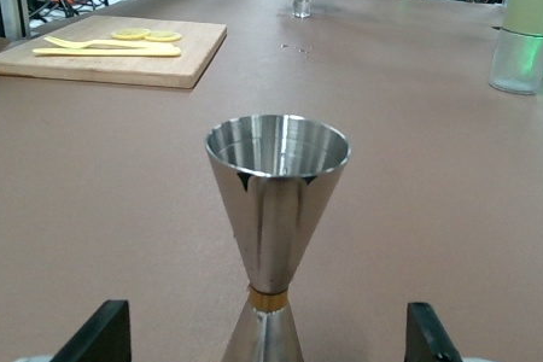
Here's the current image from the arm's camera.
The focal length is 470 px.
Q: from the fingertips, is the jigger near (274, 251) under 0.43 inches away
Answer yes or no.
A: No
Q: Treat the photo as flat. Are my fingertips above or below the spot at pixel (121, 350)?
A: Above
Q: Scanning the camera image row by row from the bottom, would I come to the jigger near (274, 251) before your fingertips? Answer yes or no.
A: No
